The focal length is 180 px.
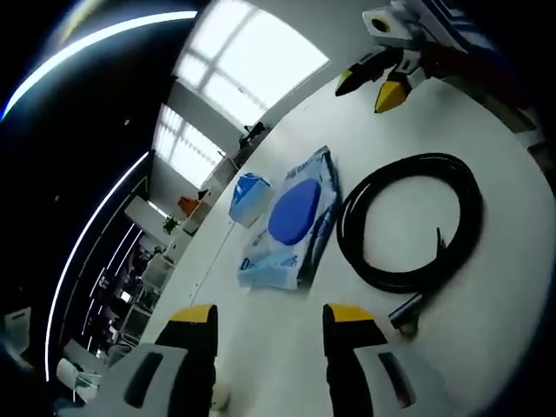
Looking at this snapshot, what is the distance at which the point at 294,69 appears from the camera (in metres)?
1.614

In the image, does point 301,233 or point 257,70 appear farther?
point 257,70

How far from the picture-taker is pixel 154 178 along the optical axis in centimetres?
445.9

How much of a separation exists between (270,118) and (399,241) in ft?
8.469

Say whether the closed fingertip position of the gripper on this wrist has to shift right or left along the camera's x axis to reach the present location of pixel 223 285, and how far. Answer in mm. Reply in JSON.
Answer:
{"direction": "left", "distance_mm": 87}

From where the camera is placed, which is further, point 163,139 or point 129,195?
point 129,195

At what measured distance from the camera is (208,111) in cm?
245.2

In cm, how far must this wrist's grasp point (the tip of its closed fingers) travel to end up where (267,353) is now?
7.9

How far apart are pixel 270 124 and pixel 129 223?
178.68 inches

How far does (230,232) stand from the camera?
467 mm

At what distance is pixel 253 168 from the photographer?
899mm

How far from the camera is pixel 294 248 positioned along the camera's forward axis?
201mm

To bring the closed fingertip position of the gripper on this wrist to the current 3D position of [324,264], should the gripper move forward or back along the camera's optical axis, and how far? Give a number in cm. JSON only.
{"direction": "forward", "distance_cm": 4.4}

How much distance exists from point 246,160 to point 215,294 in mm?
2591

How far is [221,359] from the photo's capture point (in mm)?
178

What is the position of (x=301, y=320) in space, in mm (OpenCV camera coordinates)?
(25, 88, 144)

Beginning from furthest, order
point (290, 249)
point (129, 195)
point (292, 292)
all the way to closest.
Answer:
point (129, 195)
point (290, 249)
point (292, 292)

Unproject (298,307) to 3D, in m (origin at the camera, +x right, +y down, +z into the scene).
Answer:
(0.023, 0.082, 0.157)

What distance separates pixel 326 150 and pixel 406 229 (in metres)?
0.199

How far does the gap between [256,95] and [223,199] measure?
194.0 centimetres

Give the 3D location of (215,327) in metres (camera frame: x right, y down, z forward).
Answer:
(-0.033, 0.060, 0.087)

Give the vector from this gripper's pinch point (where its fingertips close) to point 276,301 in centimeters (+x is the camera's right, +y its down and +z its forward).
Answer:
(0.5, 3.7, 5.9)

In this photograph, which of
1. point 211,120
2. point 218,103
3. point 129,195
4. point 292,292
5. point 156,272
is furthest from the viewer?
point 129,195

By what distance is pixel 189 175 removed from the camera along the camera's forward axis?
4053mm

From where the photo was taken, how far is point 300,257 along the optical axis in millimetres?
176

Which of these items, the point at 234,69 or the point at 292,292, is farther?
the point at 234,69

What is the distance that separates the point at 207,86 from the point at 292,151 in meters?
2.637
